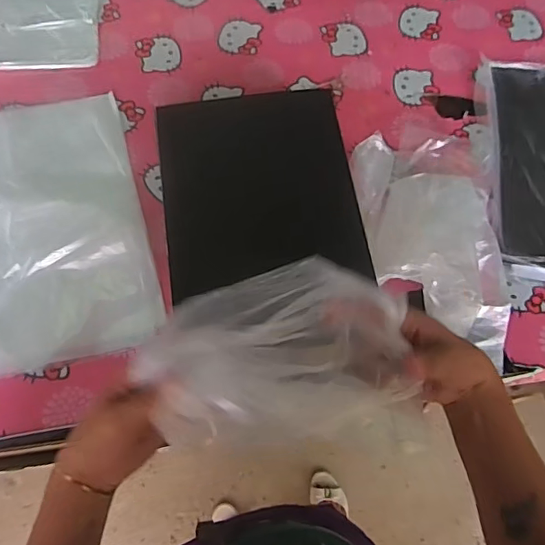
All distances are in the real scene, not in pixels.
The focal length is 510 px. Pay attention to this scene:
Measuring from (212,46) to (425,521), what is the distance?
133.1 centimetres

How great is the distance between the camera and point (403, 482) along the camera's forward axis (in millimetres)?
1470

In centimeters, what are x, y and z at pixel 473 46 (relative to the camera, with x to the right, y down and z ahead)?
(34.3, -38.7, 93.2)

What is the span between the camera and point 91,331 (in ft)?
2.075

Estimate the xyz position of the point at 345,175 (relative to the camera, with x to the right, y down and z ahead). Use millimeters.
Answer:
(94, -127, 690)

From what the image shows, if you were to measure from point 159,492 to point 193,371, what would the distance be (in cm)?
119.9

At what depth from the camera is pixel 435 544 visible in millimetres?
1406

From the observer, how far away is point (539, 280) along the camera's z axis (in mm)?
735

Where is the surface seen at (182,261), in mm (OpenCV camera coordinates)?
(-112, -13, 623)

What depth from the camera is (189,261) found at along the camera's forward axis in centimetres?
62.4

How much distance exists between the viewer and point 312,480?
1.431 metres

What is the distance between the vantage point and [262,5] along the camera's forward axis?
37.00 inches

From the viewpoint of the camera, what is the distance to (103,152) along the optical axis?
0.754 m

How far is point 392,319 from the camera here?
0.401 meters

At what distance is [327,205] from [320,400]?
0.327 m

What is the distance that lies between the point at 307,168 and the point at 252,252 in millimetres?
125

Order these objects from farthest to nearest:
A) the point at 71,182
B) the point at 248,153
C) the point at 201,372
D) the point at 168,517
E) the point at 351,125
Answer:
the point at 168,517, the point at 351,125, the point at 71,182, the point at 248,153, the point at 201,372

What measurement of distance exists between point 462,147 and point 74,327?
2.066ft

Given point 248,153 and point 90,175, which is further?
point 90,175

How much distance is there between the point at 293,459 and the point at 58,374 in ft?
3.193

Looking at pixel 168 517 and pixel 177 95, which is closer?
pixel 177 95

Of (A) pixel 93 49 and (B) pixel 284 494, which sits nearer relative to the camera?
(A) pixel 93 49

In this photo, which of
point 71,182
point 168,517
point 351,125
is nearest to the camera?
point 71,182
